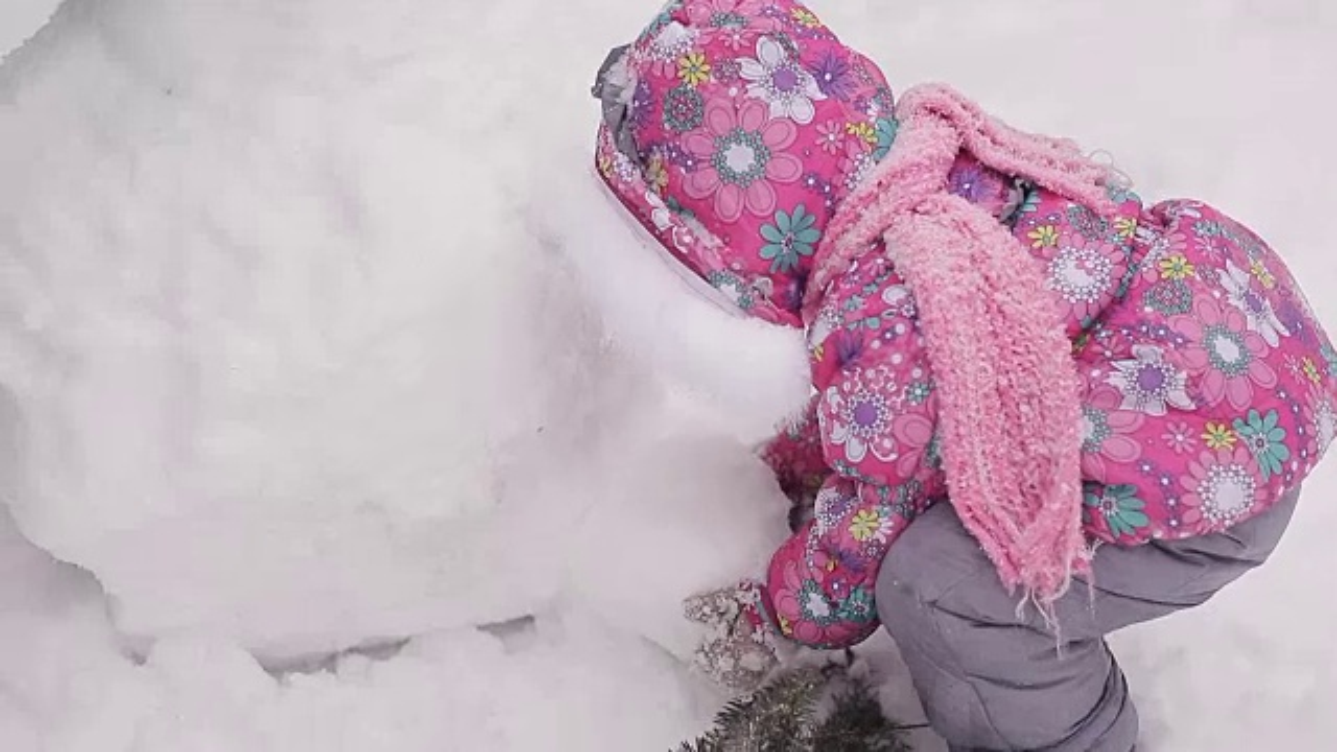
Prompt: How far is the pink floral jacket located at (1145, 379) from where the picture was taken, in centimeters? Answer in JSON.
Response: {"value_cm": 144.0}

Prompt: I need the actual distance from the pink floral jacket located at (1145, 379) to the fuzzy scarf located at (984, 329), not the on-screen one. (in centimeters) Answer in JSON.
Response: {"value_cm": 11.8}

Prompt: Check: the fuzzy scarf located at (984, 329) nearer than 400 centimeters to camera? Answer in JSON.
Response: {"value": true}

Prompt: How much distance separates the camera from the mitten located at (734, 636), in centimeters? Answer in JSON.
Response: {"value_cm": 166.1}

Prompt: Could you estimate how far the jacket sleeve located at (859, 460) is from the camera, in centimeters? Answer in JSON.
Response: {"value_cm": 148.3}

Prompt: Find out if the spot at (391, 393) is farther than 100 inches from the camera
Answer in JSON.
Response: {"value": false}

